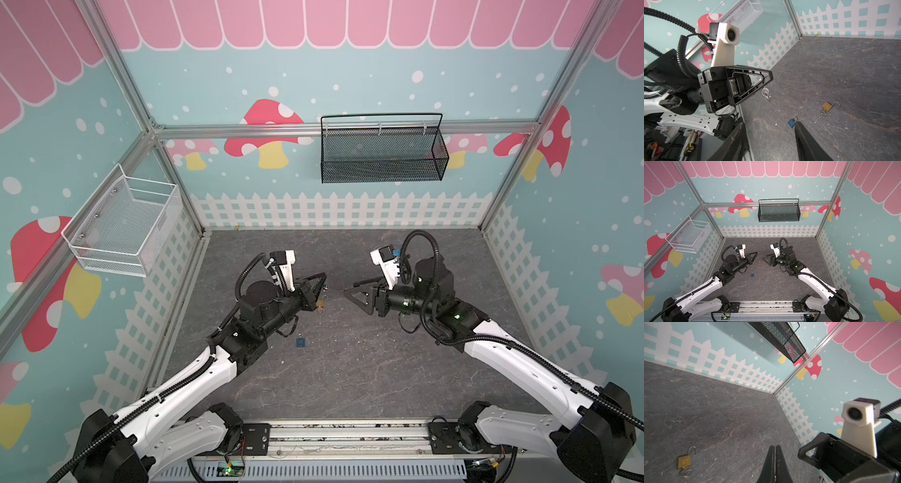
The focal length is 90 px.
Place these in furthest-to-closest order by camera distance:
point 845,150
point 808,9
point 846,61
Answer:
point 808,9 > point 846,61 > point 845,150

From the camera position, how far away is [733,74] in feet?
0.502

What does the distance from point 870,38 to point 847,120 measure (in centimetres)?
36.7

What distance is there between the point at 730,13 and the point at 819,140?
26.55 inches

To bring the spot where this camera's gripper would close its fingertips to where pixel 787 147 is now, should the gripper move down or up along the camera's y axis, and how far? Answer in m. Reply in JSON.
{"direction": "down", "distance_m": 0.192}

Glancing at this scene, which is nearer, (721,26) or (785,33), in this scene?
(721,26)

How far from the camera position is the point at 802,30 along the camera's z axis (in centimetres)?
76.1

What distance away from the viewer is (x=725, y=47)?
0.170 m

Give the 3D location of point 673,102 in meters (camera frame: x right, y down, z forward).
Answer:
(-0.213, 0.053, 0.198)

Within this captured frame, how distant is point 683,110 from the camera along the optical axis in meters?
0.204

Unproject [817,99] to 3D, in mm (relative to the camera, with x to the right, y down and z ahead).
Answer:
(196, 89, 371)

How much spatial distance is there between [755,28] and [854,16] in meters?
0.548

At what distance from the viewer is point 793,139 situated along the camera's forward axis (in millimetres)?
338

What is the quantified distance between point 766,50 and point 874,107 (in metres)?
0.634

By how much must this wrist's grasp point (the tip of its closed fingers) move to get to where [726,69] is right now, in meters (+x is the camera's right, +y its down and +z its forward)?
(-0.073, -0.062, 0.059)

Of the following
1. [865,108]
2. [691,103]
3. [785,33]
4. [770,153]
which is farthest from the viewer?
[785,33]

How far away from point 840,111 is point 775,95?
0.969 ft

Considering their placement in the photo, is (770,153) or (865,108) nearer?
(865,108)

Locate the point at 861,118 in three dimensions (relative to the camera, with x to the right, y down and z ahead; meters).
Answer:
(0.274, 0.116, 0.269)

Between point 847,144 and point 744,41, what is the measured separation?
681 mm

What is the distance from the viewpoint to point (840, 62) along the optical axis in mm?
413

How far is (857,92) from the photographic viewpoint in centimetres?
31.0

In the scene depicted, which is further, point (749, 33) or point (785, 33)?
point (785, 33)

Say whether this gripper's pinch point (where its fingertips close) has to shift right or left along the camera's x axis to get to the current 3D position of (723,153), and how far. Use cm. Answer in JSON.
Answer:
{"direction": "left", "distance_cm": 2.9}

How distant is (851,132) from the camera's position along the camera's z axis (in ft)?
0.868

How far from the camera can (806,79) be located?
463 mm

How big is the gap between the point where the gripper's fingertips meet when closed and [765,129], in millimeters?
383
